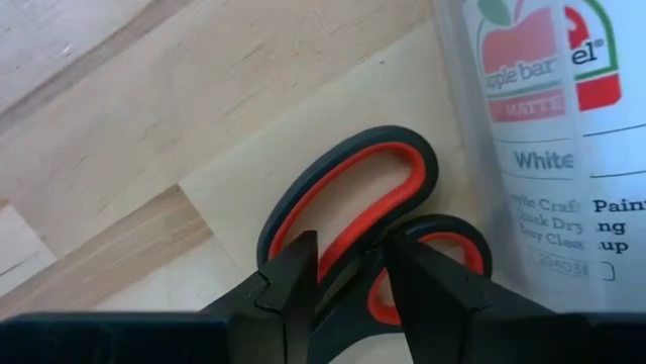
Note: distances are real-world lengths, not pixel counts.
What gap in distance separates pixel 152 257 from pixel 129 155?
0.120 feet

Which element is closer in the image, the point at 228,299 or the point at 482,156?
the point at 228,299

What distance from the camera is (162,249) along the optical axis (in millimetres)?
115

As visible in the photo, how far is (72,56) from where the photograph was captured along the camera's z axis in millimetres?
102

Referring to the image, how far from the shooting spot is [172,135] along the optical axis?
108 mm

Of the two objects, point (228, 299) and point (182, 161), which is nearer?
point (228, 299)

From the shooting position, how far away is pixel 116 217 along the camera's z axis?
4.45 inches

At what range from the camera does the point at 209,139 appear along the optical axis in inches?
4.26

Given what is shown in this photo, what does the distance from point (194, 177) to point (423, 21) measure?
90mm

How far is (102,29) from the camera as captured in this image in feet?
0.33

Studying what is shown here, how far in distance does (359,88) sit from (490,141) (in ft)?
0.15

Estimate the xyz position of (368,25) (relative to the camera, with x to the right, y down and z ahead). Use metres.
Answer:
(0.014, -0.050, 0.102)

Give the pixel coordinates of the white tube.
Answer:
[545,131]

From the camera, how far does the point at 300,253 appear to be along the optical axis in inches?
3.36

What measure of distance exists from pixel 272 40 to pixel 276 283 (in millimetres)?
75

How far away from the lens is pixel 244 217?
0.11 metres

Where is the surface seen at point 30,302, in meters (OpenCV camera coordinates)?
(-0.108, 0.043, 0.118)
